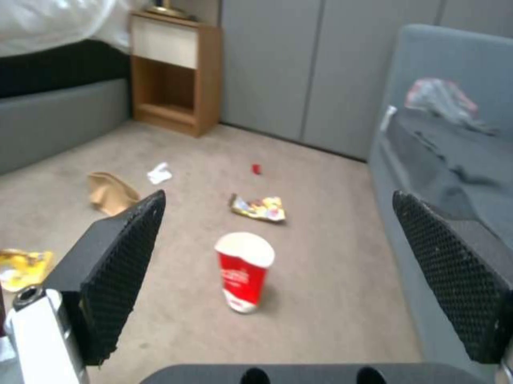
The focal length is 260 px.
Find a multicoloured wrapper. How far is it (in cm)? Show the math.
Pixel: (267, 209)
Edges: (229, 206), (284, 210)
Span in the image = sqrt((284 - 229)^2 + (210 - 206)^2) = 55 px
Physical span ≈ 19.6 cm
Distance from the camera = focal length * physical span / span in the image = 260 * 19.6 / 55 = 92.7 cm
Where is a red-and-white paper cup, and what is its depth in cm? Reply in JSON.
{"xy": [246, 256], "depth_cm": 56.2}
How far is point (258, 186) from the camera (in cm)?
107.8
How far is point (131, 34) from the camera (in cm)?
129.8
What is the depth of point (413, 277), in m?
0.70
